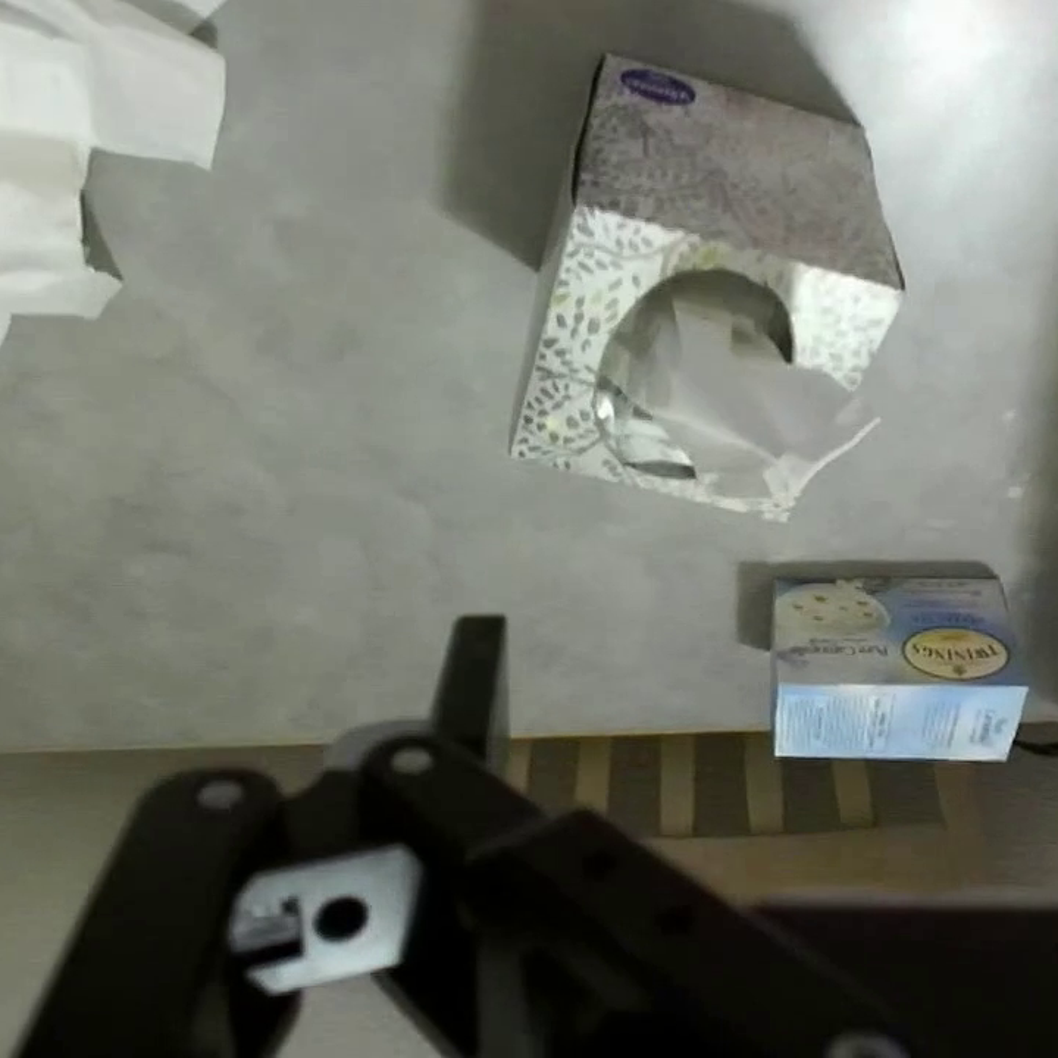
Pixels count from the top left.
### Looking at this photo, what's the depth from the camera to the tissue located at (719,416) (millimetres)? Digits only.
327

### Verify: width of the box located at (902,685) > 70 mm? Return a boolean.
true

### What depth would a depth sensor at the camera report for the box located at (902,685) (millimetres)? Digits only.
558

